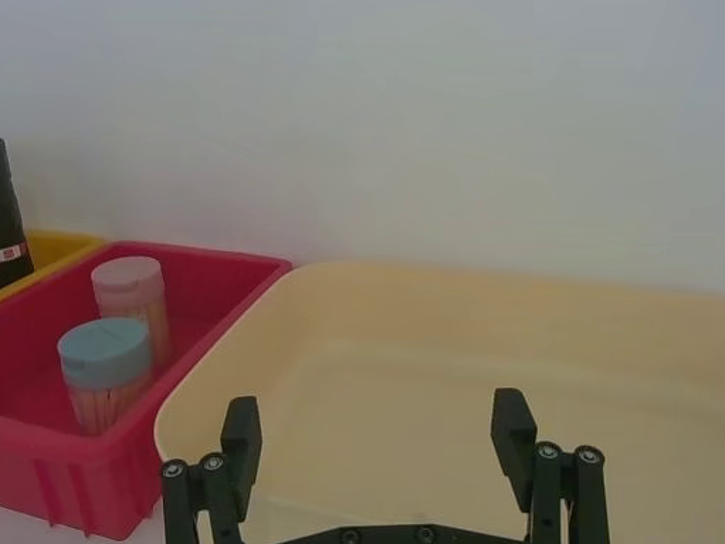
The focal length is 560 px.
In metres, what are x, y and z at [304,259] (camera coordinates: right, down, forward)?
(-0.049, -0.011, 0.468)

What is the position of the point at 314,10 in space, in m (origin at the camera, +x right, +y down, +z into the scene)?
(-0.034, -0.182, 0.391)

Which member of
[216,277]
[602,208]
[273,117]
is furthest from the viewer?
[216,277]

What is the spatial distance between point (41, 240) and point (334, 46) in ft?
1.071

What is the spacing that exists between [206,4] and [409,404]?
0.326 metres

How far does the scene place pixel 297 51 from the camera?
40.6 cm

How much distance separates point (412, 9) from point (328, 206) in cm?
15.5

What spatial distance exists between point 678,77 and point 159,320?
1.266 feet

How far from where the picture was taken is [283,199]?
1.488ft

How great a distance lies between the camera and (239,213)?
46.8 centimetres

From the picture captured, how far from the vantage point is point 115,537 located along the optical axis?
0.944ft

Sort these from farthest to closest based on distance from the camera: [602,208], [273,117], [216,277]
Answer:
1. [216,277]
2. [273,117]
3. [602,208]

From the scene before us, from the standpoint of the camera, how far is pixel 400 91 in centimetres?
39.8

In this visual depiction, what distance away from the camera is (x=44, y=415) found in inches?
14.85

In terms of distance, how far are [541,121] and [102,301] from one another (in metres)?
0.332

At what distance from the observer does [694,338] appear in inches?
15.37

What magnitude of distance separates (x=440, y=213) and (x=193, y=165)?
0.207 metres

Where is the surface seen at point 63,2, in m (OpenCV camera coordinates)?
(-0.235, -0.212, 0.435)

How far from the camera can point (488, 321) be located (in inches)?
16.88

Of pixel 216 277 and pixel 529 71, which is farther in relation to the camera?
pixel 216 277

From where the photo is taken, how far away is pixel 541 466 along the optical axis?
143mm

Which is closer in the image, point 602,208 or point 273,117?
point 602,208

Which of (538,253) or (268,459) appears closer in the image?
(268,459)
